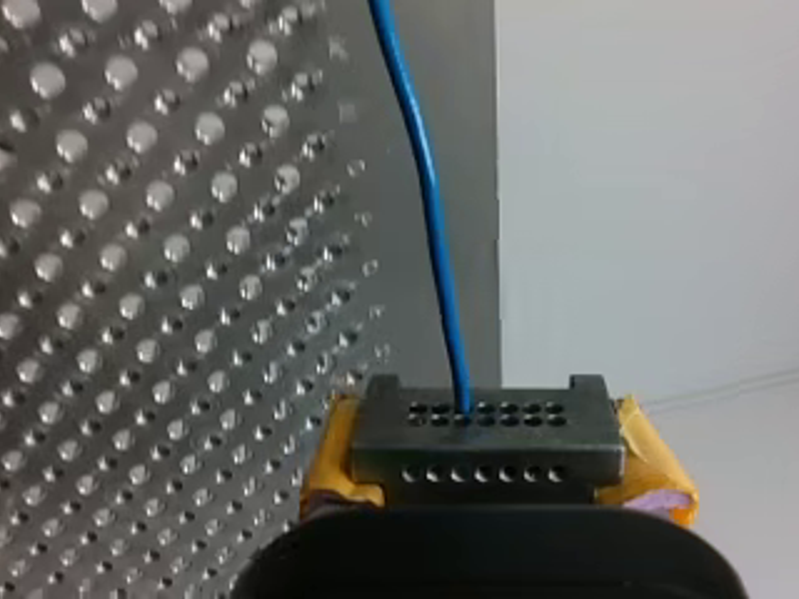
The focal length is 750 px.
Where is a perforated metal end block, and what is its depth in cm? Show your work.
Position in the image: (533, 450)
Endpoints: (353, 440), (620, 440)
Apparent size = 620 - 353 = 267 px
Actual size ≈ 4.0 cm
Depth = focal length · actual size / apparent size = 750 · 4.0 / 267 = 11.2 cm
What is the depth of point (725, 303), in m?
1.25
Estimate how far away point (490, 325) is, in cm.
30.6
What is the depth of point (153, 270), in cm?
25.7
